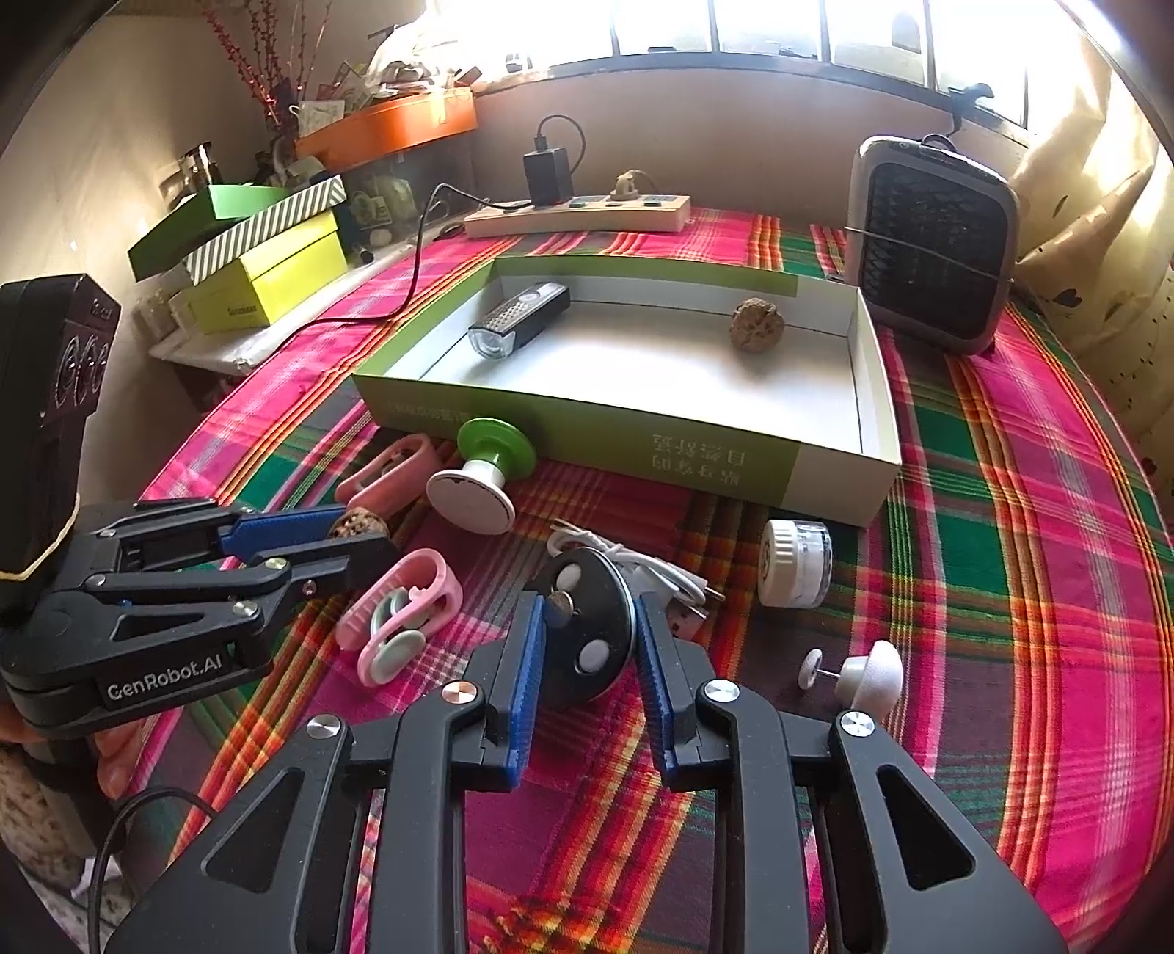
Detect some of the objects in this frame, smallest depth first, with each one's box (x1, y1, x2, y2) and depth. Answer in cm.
1. white knob: [798, 640, 903, 719]; 9.2 cm
2. white coiled cable: [547, 518, 724, 618]; 13.5 cm
3. pink plastic clip: [335, 549, 463, 688]; 13.5 cm
4. green and white knob: [426, 418, 536, 535]; 15.1 cm
5. pink plastic clip: [335, 434, 443, 520]; 17.1 cm
6. green and white box: [354, 254, 901, 526]; 22.0 cm
7. black remote control: [468, 282, 571, 360]; 23.2 cm
8. yellow box: [182, 211, 347, 333]; 37.6 cm
9. power strip: [464, 194, 691, 238]; 37.8 cm

